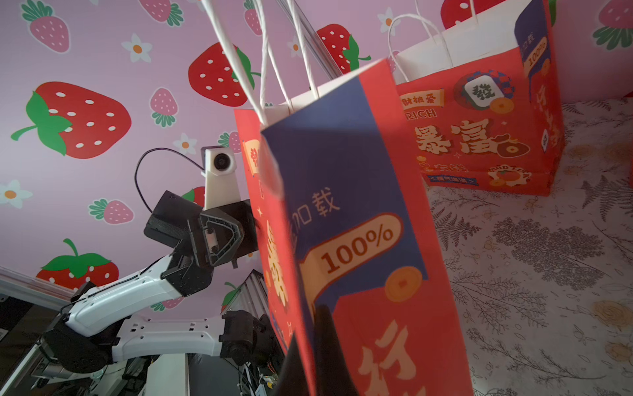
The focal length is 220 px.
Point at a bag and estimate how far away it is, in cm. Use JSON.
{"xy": [480, 95], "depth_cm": 30.5}
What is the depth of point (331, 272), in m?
0.10
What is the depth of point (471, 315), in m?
0.35
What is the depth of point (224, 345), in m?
0.48
